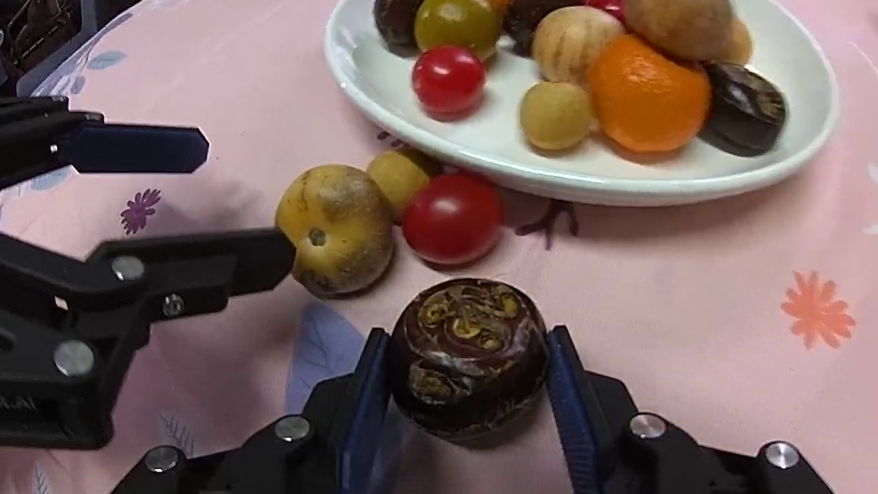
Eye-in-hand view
[request] Would the dark brown fruit located at <466, 364> need a longer hook than the small yellow fruit located at <399, 180> to pull it in to the camera?
[reply] no
[request] Sorting items by how far they are from the camera, farthest first, does the small yellow fruit located at <399, 180> come after the dark brown fruit located at <466, 364>?
[reply] no
